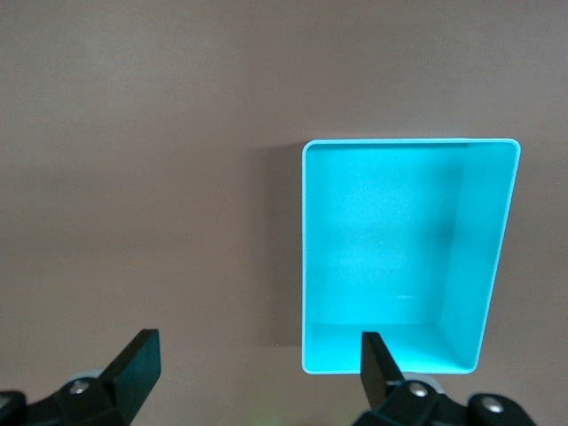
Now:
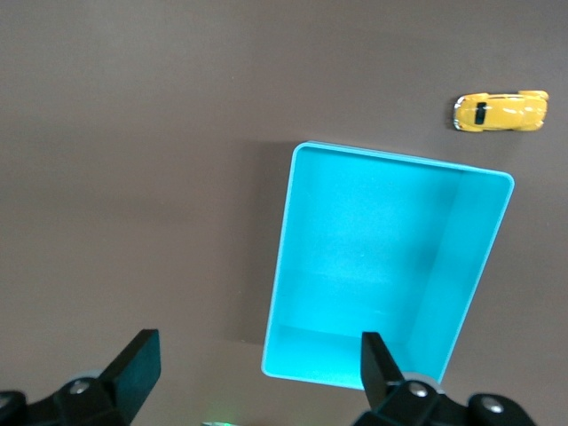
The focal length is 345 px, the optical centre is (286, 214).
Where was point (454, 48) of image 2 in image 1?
[439, 28]
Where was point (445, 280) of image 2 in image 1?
[467, 253]
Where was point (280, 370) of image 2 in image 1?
[320, 367]
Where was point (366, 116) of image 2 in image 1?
[365, 107]
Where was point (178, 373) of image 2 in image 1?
[220, 386]
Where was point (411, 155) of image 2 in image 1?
[414, 138]
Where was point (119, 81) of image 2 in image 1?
[123, 112]
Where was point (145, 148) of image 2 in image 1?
[157, 172]
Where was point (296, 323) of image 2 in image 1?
[328, 319]
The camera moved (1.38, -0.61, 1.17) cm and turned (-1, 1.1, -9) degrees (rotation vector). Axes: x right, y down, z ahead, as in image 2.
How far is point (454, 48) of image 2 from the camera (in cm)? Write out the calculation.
In image 1: (439, 28)
Lens distortion: small
Without the rotation = (439, 28) rotated by (1, -1.1, 9) degrees = (460, 48)
Parallax in x = 460 - 454 = 6 px, too small to triangulate
Depth ≈ 42.3 cm
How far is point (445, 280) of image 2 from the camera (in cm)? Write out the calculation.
In image 1: (467, 253)
Lens distortion: small
Without the rotation = (467, 253) rotated by (1, -1.1, 9) degrees = (451, 274)
Parallax in x = 451 - 445 = 6 px, too small to triangulate
Depth ≈ 47.6 cm
